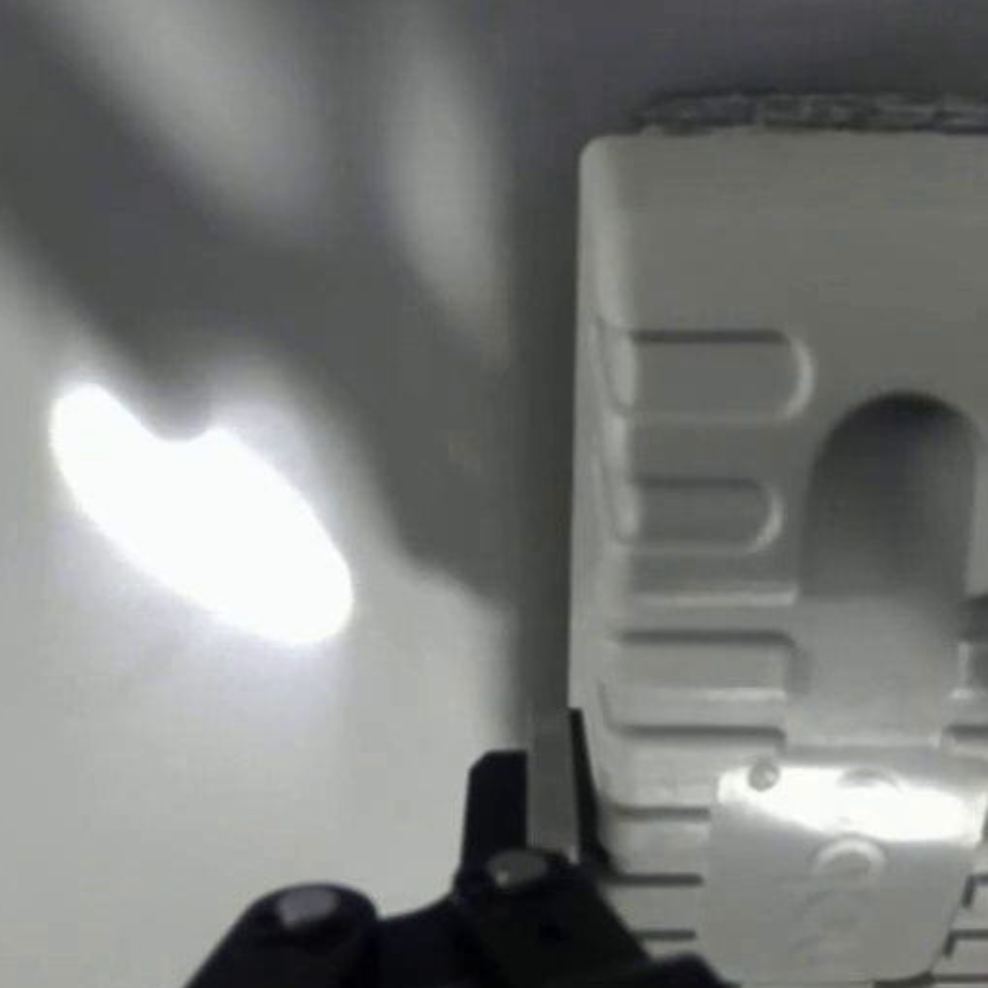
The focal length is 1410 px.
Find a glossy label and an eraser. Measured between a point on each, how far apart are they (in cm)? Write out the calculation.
Glossy label: pixel (854, 902), depth ≈ 15.5 cm
Eraser: pixel (879, 551), depth ≈ 13.6 cm
Gap in the image plane ≈ 3.7 cm
Depth gap = 15.5 - 13.6 = 1.9 cm
Distance = √(gap in the image plane² + depth gap²) = √(3.7² + 1.9²) = 4.2 cm
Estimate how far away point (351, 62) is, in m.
0.140
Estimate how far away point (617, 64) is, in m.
0.149
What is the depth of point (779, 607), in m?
0.136
